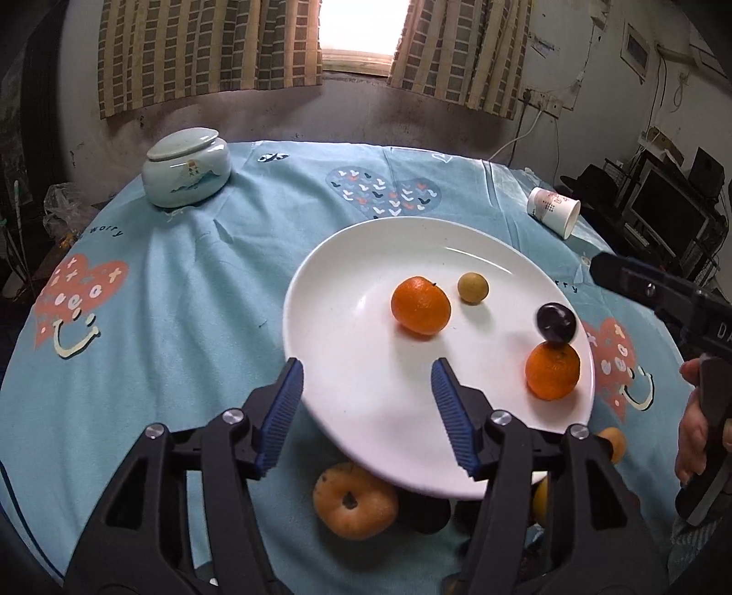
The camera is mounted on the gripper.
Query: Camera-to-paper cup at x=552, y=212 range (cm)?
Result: 36.2
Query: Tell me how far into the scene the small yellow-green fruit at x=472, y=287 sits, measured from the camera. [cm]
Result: 23.2
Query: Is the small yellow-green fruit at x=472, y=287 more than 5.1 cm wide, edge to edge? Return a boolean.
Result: false
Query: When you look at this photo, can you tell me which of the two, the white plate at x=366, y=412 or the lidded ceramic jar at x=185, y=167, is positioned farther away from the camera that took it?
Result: lidded ceramic jar
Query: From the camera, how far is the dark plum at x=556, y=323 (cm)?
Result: 16.3
